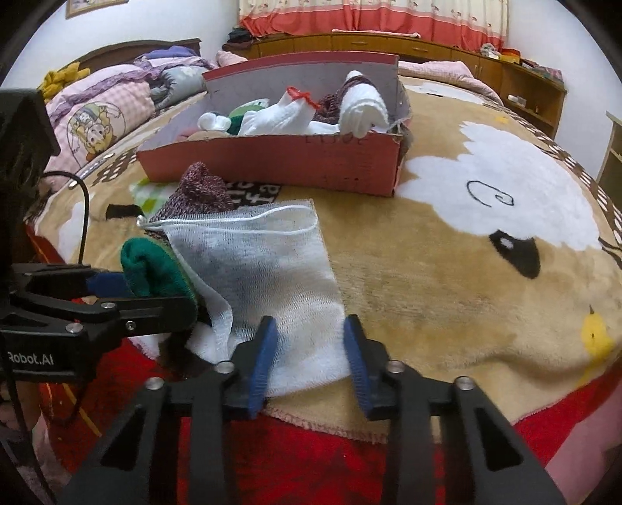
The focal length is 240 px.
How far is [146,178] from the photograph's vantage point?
0.240m

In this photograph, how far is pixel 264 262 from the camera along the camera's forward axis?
13.0 cm

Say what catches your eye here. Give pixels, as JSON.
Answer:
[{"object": "white mesh drawstring bag", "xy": [264, 264]}]

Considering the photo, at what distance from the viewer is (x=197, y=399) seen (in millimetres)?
59

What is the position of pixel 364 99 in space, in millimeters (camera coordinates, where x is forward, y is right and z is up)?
(115, 31, 95)

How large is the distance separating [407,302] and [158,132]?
0.323 m

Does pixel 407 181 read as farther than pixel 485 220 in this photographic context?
Yes

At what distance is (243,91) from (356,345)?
13.83 inches

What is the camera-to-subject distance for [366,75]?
0.214 meters

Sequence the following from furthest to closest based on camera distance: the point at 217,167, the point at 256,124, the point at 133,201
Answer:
the point at 133,201, the point at 217,167, the point at 256,124

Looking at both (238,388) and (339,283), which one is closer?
(238,388)

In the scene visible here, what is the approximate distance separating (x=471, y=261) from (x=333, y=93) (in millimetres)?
257

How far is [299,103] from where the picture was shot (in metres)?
0.145

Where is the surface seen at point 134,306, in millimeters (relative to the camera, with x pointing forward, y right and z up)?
(87, -82, -21)

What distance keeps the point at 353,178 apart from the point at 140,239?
14.5cm

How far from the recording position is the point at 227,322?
0.123 metres

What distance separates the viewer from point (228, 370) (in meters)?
0.074

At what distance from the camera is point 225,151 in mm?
172
